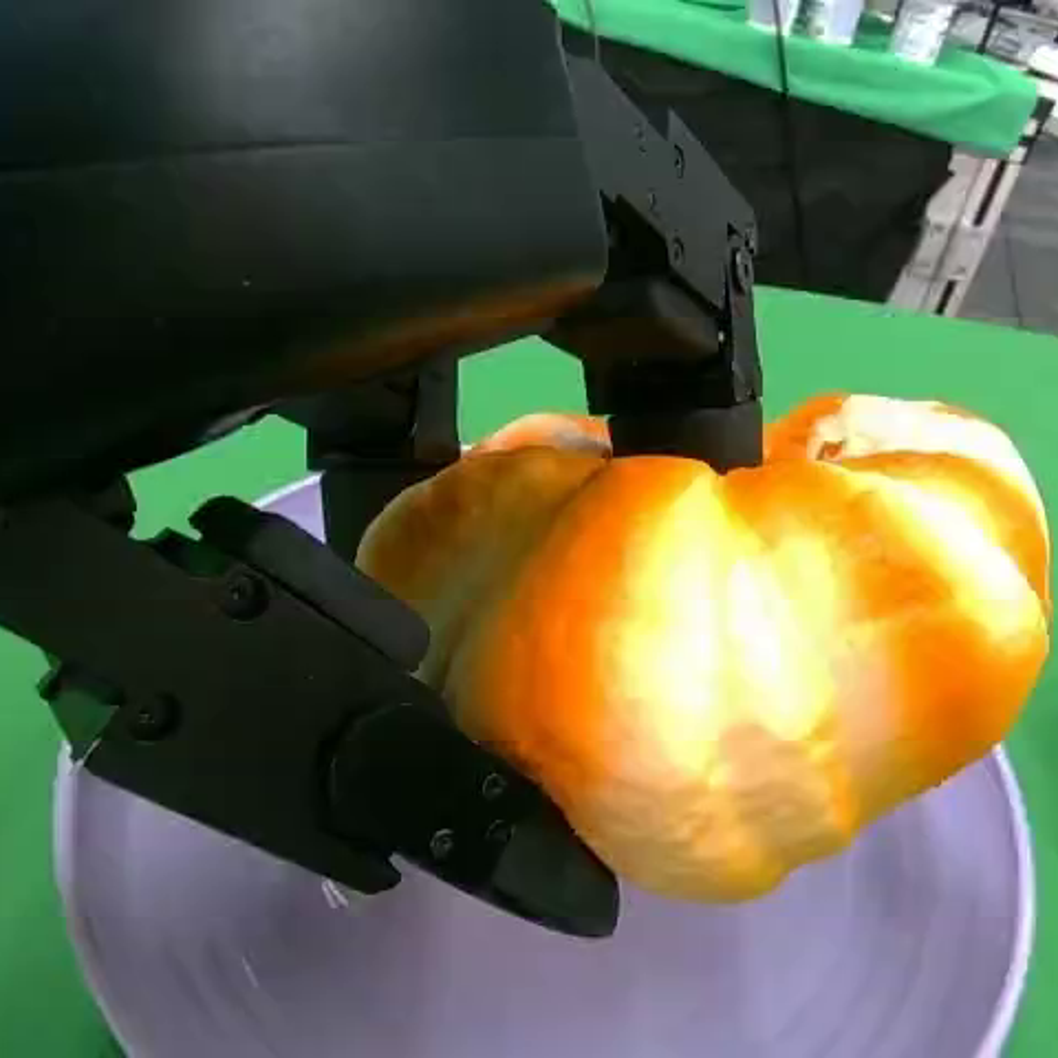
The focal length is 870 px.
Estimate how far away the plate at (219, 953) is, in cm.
15.1
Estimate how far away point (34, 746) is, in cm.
18.1
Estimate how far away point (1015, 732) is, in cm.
24.0
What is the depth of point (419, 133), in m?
0.069
